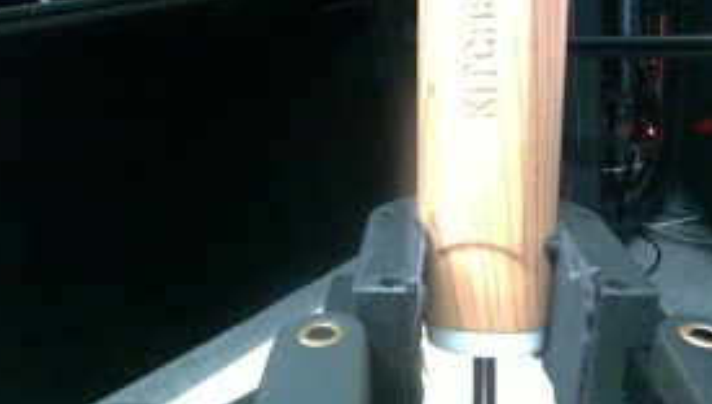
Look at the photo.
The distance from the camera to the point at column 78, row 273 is 109.8 centimeters.
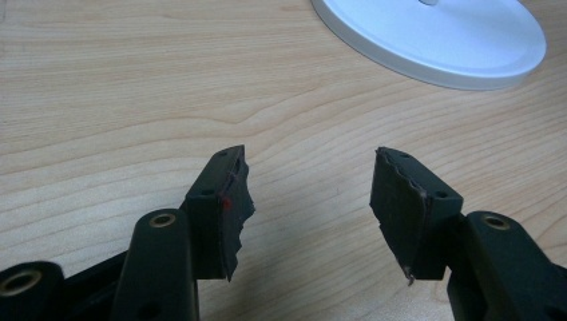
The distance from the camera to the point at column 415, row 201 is 7.7 centimeters.
